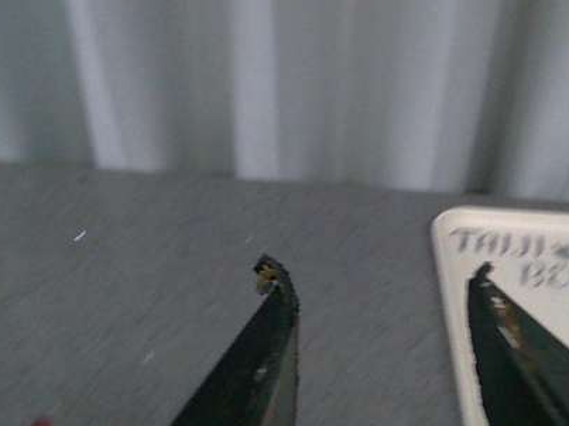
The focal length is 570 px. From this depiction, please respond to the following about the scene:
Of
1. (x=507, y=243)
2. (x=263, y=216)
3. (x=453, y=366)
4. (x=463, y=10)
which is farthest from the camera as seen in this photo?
(x=263, y=216)

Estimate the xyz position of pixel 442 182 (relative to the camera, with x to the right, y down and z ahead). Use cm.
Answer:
(15.8, -3.0, 55.2)

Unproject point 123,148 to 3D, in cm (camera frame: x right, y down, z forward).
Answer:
(-16.3, -6.6, 58.1)

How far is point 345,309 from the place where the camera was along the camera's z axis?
419 millimetres

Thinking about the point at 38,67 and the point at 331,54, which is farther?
the point at 38,67

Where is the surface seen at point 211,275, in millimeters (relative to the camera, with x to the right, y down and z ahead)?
(-58, 49, 458)

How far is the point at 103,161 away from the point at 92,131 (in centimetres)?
3.4

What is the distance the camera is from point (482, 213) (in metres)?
0.51

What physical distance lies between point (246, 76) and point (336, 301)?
22.1 centimetres

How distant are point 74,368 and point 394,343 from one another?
20.9 centimetres

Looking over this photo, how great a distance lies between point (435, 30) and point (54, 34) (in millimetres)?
346

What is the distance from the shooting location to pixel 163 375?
36.8 centimetres

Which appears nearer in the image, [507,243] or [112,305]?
[112,305]

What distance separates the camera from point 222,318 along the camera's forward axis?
415 millimetres

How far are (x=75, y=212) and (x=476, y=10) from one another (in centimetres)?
39.7

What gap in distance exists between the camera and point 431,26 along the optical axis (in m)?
0.46

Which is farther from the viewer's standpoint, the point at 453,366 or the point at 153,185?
the point at 153,185

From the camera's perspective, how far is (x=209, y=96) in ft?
1.78

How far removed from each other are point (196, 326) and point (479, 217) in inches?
10.81

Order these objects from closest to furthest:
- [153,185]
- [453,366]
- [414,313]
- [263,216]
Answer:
[453,366] → [414,313] → [263,216] → [153,185]

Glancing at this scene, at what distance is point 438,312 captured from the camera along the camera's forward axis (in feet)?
1.36

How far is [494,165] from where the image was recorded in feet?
1.79

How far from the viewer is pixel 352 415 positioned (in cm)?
34.1
